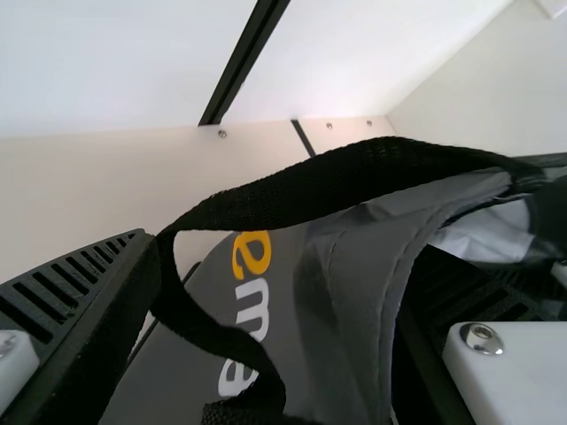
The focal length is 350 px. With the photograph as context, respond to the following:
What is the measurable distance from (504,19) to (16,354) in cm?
81.2

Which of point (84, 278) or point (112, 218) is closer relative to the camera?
point (84, 278)

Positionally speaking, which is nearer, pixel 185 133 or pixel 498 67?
pixel 185 133

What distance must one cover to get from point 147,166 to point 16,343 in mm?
422

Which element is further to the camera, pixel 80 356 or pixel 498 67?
pixel 498 67

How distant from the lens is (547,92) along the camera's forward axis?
58.6cm

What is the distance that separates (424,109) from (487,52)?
0.154 meters

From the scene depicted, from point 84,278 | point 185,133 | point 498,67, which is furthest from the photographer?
point 498,67

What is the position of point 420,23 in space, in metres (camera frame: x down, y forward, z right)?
(-0.301, 0.561, 0.224)

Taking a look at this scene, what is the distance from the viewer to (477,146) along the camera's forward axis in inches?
26.95

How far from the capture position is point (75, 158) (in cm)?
41.4

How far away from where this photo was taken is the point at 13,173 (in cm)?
37.3

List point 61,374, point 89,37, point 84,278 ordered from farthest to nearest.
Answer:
point 89,37
point 84,278
point 61,374

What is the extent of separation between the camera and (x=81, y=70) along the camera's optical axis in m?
0.361

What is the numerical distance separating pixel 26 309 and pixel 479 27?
0.817m

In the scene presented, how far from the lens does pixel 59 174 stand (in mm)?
397

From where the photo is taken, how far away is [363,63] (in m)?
0.593

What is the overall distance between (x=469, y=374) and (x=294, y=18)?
1.505 ft

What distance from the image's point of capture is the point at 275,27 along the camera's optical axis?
1.422 ft

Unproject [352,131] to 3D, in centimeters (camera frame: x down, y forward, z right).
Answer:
(-15.8, 72.3, 14.3)

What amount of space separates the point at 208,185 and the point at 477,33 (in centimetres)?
59.6

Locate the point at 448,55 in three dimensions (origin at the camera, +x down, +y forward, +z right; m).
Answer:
(-0.313, 0.707, 0.341)

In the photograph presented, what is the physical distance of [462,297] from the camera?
0.083m
